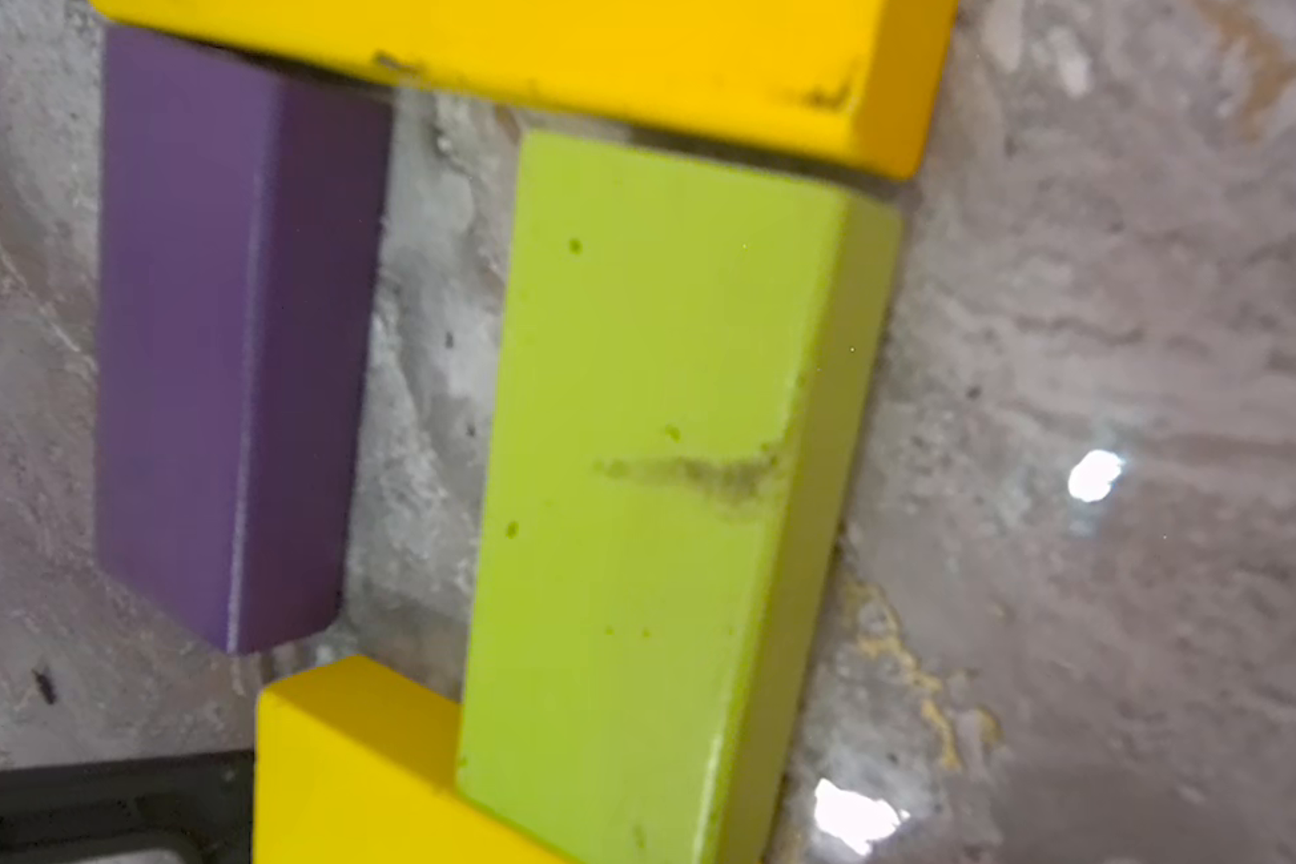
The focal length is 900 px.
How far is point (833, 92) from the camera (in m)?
0.062
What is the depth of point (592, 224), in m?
0.073
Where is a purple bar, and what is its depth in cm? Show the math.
Location: (240, 152)
Endpoints: (190, 629), (251, 58)
Size in the image = √((251 - 190)² + (629 - 58)²) = 574 px
Physical size ≈ 5.9 cm
Distance from the camera = focal length × physical size / size in the image = 900 × 5.9 / 574 = 9.3 cm
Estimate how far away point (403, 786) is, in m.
0.095
